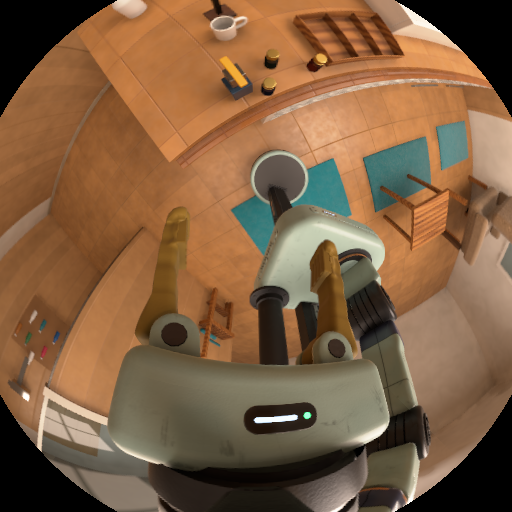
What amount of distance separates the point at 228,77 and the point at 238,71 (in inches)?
0.90

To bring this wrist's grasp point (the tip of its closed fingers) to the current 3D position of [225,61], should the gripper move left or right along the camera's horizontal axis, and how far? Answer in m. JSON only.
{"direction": "left", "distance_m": 0.055}

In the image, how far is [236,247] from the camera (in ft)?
5.786

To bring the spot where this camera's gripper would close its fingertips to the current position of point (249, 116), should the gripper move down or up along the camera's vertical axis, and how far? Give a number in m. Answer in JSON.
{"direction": "up", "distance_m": 0.383}

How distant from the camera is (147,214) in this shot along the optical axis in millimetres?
1494

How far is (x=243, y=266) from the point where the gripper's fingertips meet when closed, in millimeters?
1797

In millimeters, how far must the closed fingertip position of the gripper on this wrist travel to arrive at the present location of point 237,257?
1720

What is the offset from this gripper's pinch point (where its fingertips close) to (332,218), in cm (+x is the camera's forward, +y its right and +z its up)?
(15.1, 13.6, 5.2)

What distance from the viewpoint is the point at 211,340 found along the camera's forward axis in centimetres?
177.7

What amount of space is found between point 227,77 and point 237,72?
0.022 m

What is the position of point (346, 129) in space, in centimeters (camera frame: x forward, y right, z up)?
(103.3, 73.7, 103.1)

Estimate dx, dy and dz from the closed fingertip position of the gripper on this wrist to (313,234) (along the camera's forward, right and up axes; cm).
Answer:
(14.6, 9.7, 2.2)

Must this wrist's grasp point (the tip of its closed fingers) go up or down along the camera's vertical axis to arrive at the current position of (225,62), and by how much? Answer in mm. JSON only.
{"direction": "up", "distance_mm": 337}

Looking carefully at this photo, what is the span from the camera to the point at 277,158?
1.060 metres

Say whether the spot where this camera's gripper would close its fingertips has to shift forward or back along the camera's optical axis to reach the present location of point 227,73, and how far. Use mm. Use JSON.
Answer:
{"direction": "forward", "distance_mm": 59}

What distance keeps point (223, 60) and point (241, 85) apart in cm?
7.0

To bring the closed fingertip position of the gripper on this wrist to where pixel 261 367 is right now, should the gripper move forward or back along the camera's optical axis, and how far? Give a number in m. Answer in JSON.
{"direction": "back", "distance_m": 0.093}

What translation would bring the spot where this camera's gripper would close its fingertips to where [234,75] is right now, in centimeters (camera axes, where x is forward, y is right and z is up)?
(5.9, -3.8, 31.1)

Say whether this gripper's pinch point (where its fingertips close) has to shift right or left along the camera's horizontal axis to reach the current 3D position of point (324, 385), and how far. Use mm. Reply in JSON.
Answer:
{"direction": "right", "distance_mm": 20}

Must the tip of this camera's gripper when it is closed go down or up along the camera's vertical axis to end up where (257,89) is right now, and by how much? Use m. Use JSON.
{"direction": "up", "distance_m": 0.411}
